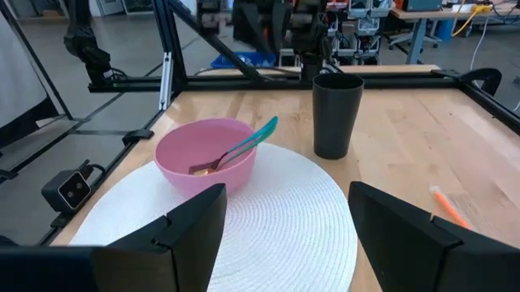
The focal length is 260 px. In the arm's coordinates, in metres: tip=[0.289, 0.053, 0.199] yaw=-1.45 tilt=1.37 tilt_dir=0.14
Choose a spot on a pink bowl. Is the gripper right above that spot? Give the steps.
Pink bowl: pixel (199, 141)
Spot straight below the gripper: below the picture
Gap right in the picture ~ -0.124 m
Gap up in the picture ~ 0.286 m
Picture right, in the arm's axes = (cos(yaw), sin(yaw)) = (cos(-1.45), sin(-1.45)) = (0.121, -0.993)
Picture up, in the arm's axes = (-sin(yaw), cos(yaw)) = (0.993, 0.121)
Move = gap right * picture right + gap up * picture up = -0.124 * (0.121, -0.993) + 0.286 * (0.993, 0.121) = (0.269, 0.158) m
Goal = tip + move = (0.289, 0.053) + (0.269, 0.158) = (0.558, 0.211) m
Length of the move = sqrt(0.269**2 + 0.158**2) = 0.312 m
Lined up (within 0.02 m)? 0.312 >= 0.02, so no
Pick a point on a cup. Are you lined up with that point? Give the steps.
Cup: pixel (340, 109)
Spot straight below the gripper: below the picture
Gap right in the picture ~ 0.099 m
Gap up in the picture ~ 0.282 m
Picture right, in the arm's axes = (cos(yaw), sin(yaw)) = (cos(-1.45), sin(-1.45)) = (0.121, -0.993)
Picture up, in the arm's axes = (-sin(yaw), cos(yaw)) = (0.993, 0.121)
Move = gap right * picture right + gap up * picture up = 0.099 * (0.121, -0.993) + 0.282 * (0.993, 0.121) = (0.292, -0.064) m
Goal = tip + move = (0.289, 0.053) + (0.292, -0.064) = (0.581, -0.011) m
Length of the move = sqrt(0.292**2 + (-0.064)**2) = 0.299 m
Lined up (within 0.02 m)? 0.299 >= 0.02, so no
